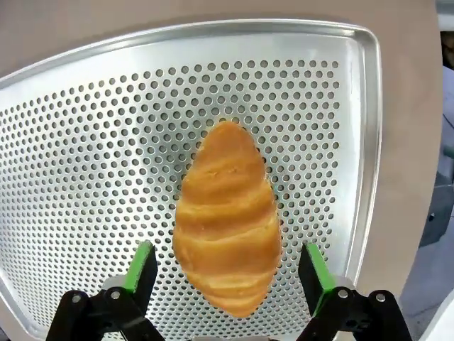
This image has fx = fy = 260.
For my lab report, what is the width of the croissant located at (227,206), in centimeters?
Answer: 6.2
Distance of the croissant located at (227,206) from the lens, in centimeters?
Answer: 13.9
